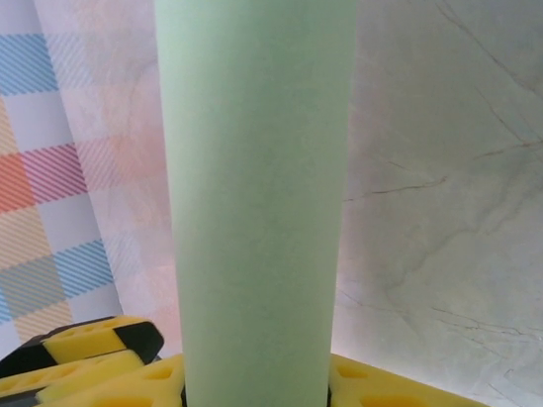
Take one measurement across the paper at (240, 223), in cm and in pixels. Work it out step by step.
True span ≈ 2.9 cm
Edge pixels: (172, 223), (340, 223)
Span in the image = 340 − 172 = 168 px
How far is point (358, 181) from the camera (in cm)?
16.2
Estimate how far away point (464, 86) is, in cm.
11.7
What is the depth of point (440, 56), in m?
0.120
